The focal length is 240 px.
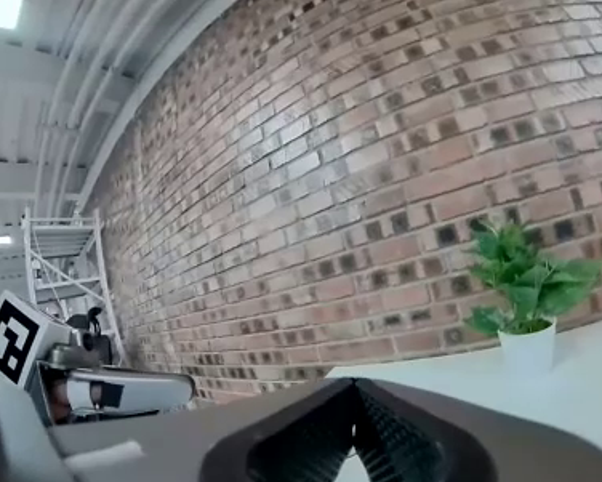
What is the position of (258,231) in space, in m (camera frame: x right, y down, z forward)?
(-0.138, -0.032, 0.799)

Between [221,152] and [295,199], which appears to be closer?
[295,199]

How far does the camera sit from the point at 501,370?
0.321 metres

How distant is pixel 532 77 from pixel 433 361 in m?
0.735

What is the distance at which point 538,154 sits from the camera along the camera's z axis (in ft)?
1.167

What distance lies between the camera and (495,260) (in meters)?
0.333

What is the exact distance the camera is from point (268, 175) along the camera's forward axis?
775 millimetres

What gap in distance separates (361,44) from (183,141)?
850 mm

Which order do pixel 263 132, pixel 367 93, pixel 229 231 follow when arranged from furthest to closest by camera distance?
pixel 229 231 > pixel 263 132 > pixel 367 93

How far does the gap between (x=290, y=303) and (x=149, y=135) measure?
129.3 centimetres

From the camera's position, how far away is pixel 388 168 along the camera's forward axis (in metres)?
0.559

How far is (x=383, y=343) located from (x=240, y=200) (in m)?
0.643

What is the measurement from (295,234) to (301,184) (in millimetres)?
145

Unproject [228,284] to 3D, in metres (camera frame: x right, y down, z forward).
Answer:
(-0.272, 0.156, 0.895)

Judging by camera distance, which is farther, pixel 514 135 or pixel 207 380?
pixel 207 380

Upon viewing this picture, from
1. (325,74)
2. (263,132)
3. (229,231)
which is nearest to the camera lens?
(325,74)

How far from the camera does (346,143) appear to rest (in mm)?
621

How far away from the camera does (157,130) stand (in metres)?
1.236

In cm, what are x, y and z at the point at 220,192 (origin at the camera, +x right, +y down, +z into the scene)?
(-30.2, -17.8, 90.9)

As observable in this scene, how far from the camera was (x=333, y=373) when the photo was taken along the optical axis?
605mm

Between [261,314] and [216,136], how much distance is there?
2.260 ft

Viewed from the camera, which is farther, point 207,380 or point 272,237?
point 207,380

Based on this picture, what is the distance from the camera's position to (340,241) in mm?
636
